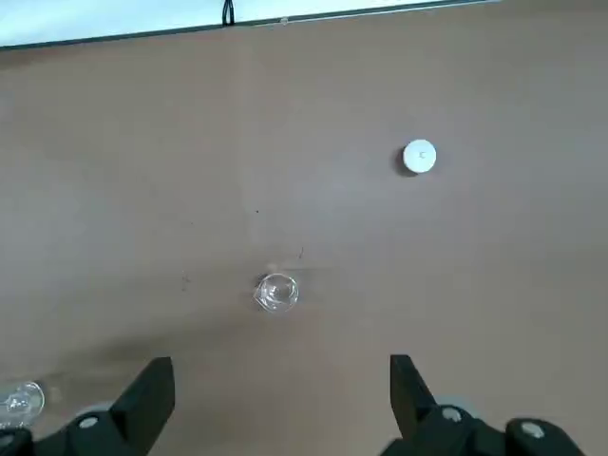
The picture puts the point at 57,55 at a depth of 59 cm.
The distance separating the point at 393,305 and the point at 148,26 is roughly 61 cm.
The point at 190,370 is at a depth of 61 cm.
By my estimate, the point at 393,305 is 61 cm from the camera.
